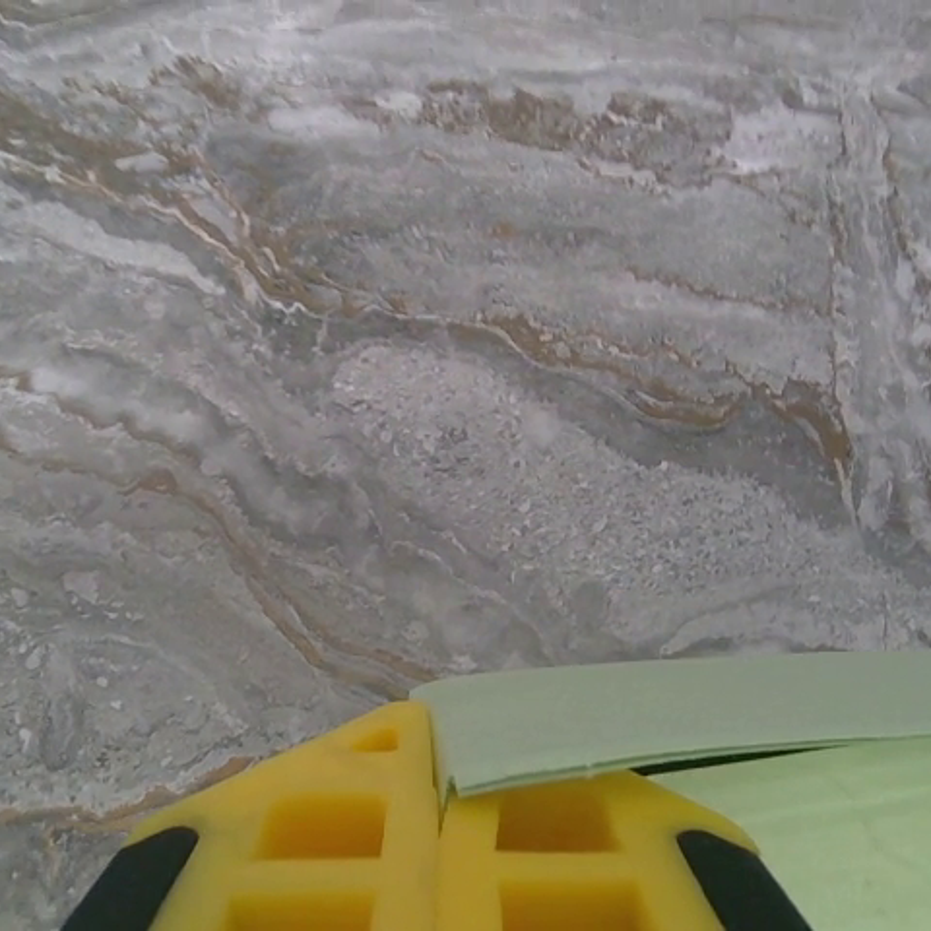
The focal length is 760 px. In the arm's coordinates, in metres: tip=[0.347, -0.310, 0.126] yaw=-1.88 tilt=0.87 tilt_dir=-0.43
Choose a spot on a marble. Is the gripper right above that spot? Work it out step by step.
Marble: at (280, 363)
Going straight down, the gripper lands at: (374, 777)
Gap right in the image ≈ -0.033 m
Gap up in the image ≈ 0.116 m
Image right, in the arm's axes = (cos(yaw), sin(yaw)) = (cos(-1.88), sin(-1.88)) = (-0.304, -0.953)
Image up, in the arm's axes = (-sin(yaw), cos(yaw)) = (0.953, -0.304)
Move = gap right × image right + gap up × image up = -0.033 × (-0.304, -0.953) + 0.116 × (0.953, -0.304) = (0.121, -0.004) m
Target = tip + move = (0.347, -0.310) + (0.121, -0.004) = (0.468, -0.314) m
Distance to move = √(0.121² + (-0.004)²) = 0.121 m
Lined up (within 0.02 m)? 0.121 ≥ 0.02, so no
